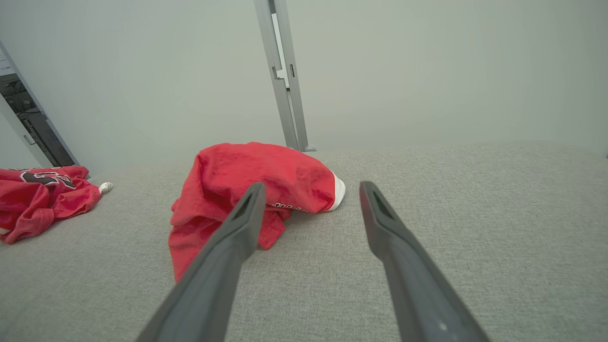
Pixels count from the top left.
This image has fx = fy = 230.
> Depth-wise, which is further back, point <129, 104> or point <377, 37>?
Point <129, 104>
> Depth-wise, which is further back, point <194, 228> or point <402, 294>?
Point <194, 228>
> Depth-wise, which is further back, point <303, 26> or point <265, 237>?
Point <303, 26>
